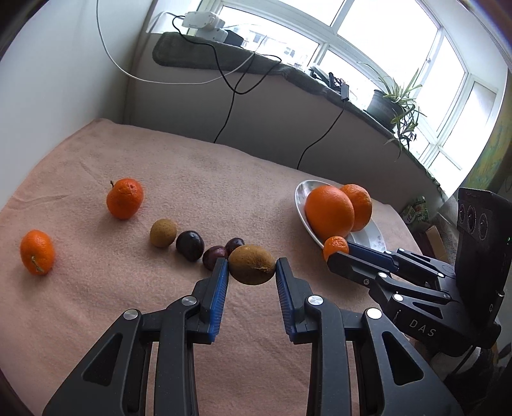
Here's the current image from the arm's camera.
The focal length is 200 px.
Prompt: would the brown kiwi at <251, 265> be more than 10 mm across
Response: yes

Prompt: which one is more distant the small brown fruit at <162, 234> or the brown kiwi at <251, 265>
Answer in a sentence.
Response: It's the small brown fruit.

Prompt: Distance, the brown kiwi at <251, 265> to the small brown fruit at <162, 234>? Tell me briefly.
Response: Just about 93 mm.

